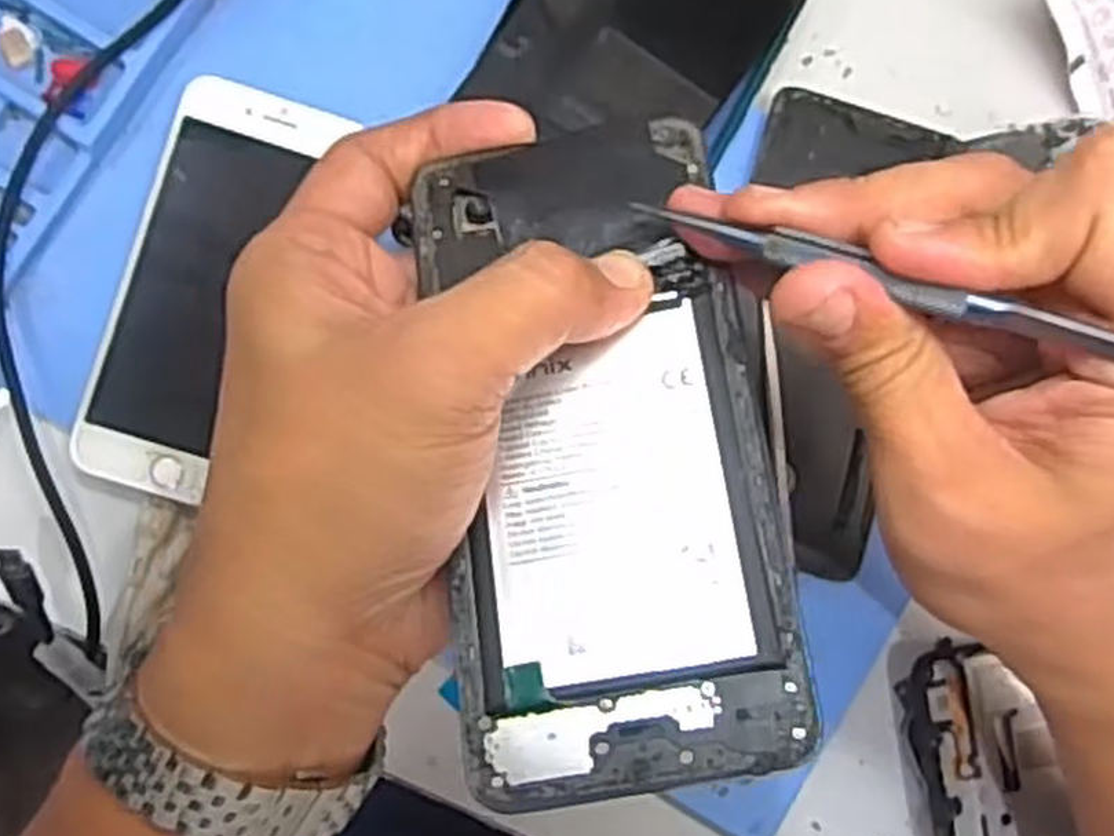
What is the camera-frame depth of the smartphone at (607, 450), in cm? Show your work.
Opposite edges: (568, 134), (651, 795)
True size across the view ~ 15.3 cm
Apparent size = sqrt((651 - 568)**2 + (795 - 134)**2) = 666 px
Focal length ~ 1080 px
Depth = focal length * true size / apparent size = 1080 * 15.3 / 666 = 24.8 cm
